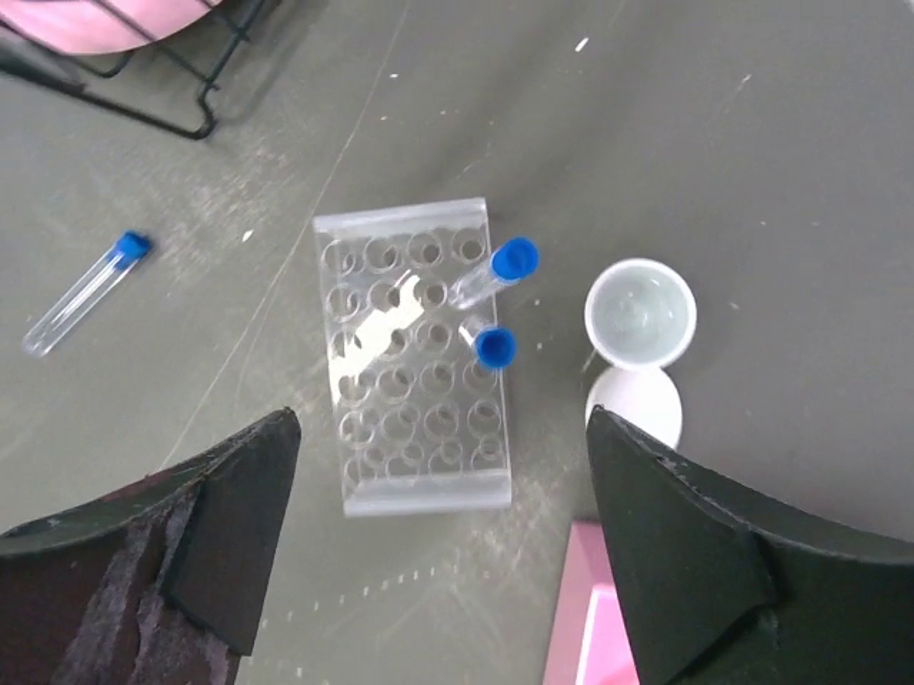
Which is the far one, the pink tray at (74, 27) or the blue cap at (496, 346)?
pink tray
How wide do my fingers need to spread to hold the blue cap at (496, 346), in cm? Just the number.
1.3
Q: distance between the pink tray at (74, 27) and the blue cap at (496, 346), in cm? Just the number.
22.7
